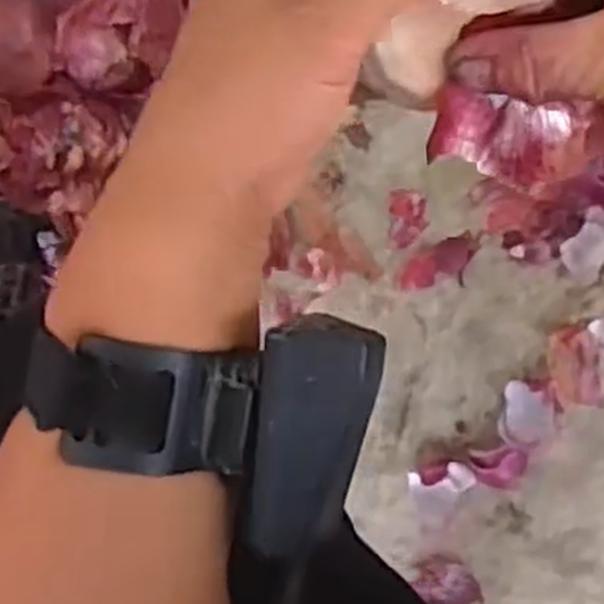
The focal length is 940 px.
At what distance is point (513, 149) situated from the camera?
304 mm

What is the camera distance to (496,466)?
77.3cm

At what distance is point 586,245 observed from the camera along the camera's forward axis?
76.2cm

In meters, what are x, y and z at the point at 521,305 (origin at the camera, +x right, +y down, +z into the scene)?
(0.185, 0.002, 0.785)

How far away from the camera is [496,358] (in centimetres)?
78.5

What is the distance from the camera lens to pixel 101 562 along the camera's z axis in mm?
265

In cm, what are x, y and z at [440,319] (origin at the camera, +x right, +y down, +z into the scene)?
(11.8, 1.4, 79.4)

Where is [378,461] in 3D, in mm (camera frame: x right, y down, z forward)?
(65, 134, 804)

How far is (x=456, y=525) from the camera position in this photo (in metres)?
0.788

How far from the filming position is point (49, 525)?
260mm

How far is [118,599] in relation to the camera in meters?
0.269

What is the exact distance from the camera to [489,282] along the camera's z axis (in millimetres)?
784
